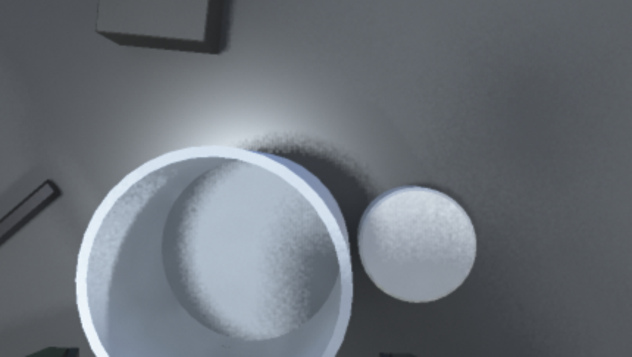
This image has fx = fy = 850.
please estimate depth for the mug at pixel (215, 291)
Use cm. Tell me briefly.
Roughly 33.9 cm.
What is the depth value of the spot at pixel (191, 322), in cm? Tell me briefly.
It's about 33.2 cm away.
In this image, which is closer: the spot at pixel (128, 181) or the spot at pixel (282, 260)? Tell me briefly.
The spot at pixel (128, 181) is in front.
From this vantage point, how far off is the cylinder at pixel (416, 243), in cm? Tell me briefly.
Its depth is about 30.9 cm.
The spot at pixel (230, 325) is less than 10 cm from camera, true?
no
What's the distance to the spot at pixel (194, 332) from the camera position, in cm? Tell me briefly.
I'd say 32.3 cm.
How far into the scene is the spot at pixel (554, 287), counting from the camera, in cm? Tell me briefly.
I'd say 34.0 cm.
